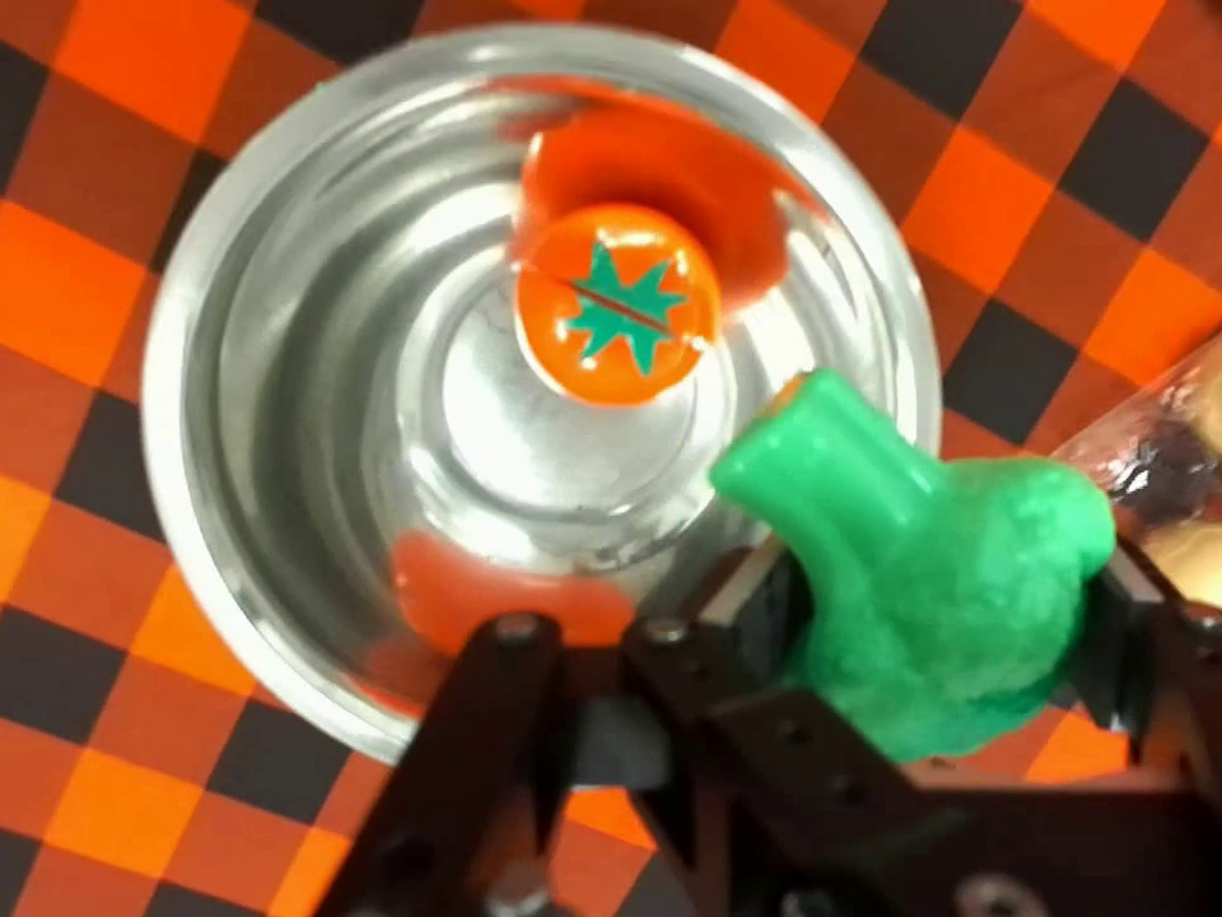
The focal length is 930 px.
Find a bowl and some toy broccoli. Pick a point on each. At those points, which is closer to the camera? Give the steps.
Bowl: pixel (298, 420), depth ≈ 25.2 cm
Toy broccoli: pixel (959, 580), depth ≈ 13.5 cm
Comparison: 13.5 < 25.2
Answer: toy broccoli
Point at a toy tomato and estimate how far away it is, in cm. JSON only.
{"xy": [615, 312], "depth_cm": 24.3}
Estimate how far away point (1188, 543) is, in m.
0.295
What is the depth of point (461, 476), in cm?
29.3
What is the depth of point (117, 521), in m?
0.305
